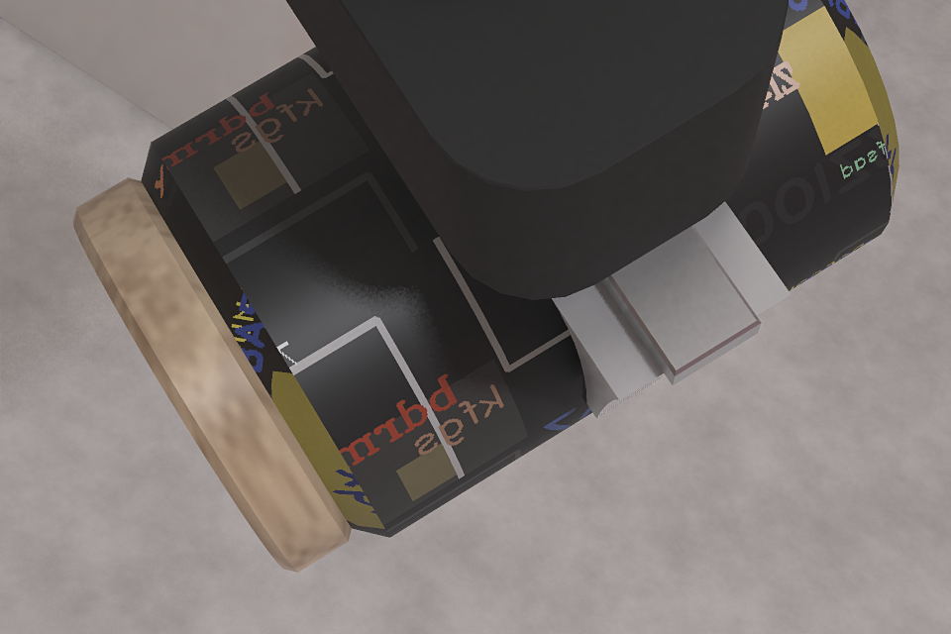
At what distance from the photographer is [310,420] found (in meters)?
0.310

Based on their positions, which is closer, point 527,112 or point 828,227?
point 527,112

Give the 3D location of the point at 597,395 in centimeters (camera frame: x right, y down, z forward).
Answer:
(2.0, 1.3, 30.4)

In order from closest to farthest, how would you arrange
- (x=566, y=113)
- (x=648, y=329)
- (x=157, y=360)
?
1. (x=566, y=113)
2. (x=648, y=329)
3. (x=157, y=360)

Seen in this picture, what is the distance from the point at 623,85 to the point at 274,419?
0.407 feet

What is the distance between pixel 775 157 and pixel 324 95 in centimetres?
8.0

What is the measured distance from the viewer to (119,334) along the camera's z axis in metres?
1.704

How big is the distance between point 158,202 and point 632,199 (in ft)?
0.421

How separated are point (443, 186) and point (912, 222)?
1.901 meters

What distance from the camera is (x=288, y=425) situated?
0.313 m

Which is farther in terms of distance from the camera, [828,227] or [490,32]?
[828,227]

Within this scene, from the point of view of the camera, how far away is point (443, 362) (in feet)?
1.025

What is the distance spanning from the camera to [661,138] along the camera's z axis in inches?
8.08

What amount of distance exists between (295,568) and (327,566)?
50.13 inches

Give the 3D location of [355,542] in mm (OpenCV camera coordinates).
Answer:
(-107, 200, 1615)

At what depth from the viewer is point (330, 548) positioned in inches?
13.29

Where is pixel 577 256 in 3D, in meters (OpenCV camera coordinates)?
(0.013, -0.008, 0.229)

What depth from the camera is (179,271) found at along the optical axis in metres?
0.311

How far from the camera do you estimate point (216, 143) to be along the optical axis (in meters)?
0.322

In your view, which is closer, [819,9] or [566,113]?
[566,113]

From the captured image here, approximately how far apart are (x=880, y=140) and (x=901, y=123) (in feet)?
6.214

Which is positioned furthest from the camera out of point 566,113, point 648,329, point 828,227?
point 828,227

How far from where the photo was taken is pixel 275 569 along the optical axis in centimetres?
158.0
